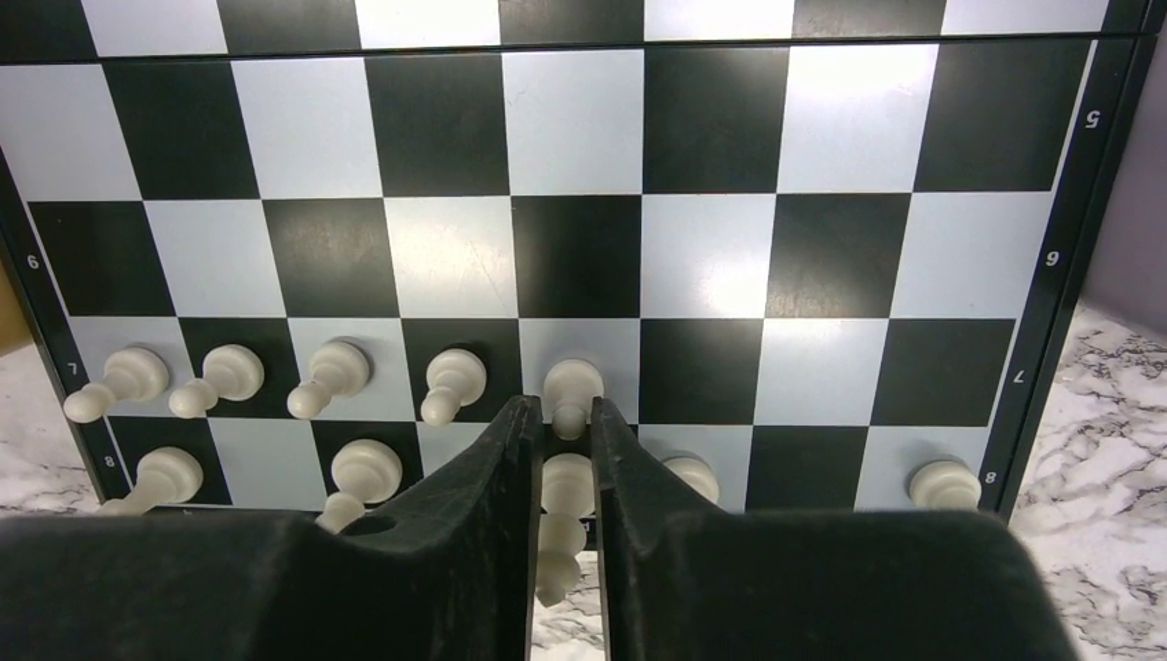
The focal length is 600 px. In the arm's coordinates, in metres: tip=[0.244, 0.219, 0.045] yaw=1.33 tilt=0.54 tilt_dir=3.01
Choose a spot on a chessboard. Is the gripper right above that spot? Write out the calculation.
Chessboard: pixel (752, 200)
Where the gripper would land: (567, 403)
Error right in the image ≈ 0.045 m
Error up in the image ≈ 0.049 m
Image right, in the arm's axes = (cos(yaw), sin(yaw)) = (cos(1.33), sin(1.33)) = (0.238, 0.971)
Image up, in the arm's axes = (-sin(yaw), cos(yaw)) = (-0.971, 0.238)
Move = error right × image right + error up × image up = 0.045 × (0.238, 0.971) + 0.049 × (-0.971, 0.238) = (-0.037, 0.055) m
Target = tip + move = (0.244, 0.219) + (-0.037, 0.055) = (0.207, 0.274) m
Length of the move = √((-0.037)² + 0.055²) = 0.066 m
Lined up (within 0.02 m)? 0.066 ≥ 0.02, so no
